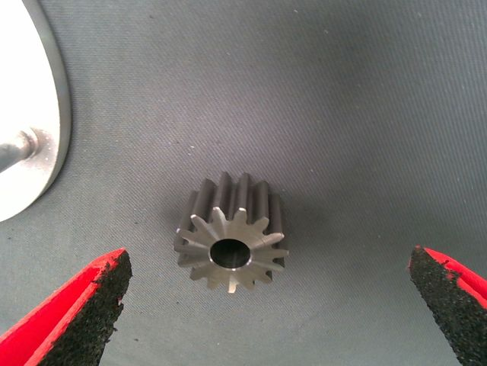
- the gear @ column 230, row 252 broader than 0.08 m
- nope
